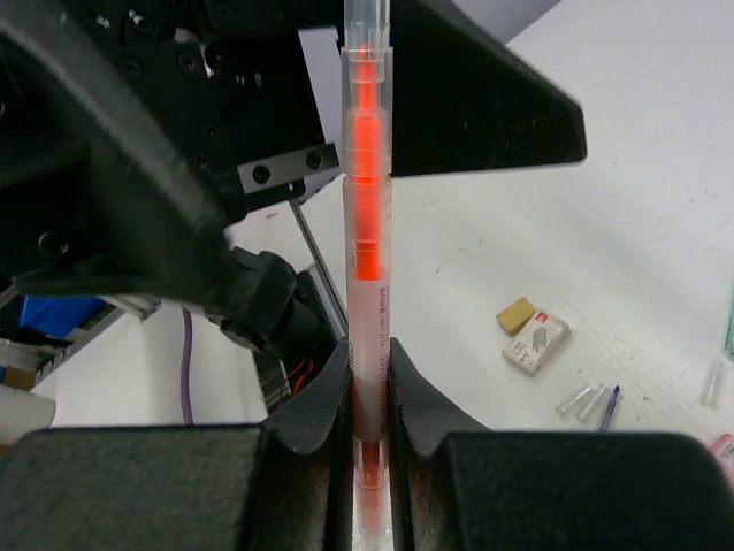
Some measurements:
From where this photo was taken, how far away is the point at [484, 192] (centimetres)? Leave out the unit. 51.8
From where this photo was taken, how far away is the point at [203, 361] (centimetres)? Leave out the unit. 61.6
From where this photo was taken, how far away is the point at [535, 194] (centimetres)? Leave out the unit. 47.9
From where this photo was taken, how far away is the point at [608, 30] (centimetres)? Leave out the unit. 54.9
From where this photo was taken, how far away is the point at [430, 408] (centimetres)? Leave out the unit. 8.6
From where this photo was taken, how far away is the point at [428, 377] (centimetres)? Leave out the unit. 43.4
